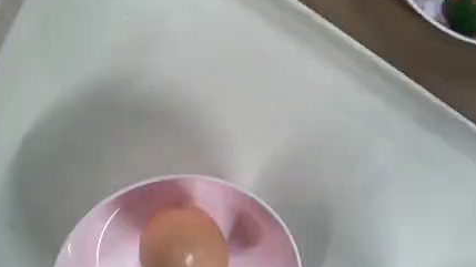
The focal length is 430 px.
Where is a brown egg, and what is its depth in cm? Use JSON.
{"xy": [184, 255], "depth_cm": 19.7}
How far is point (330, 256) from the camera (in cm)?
26.4
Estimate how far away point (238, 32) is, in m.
0.224
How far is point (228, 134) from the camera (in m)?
0.236
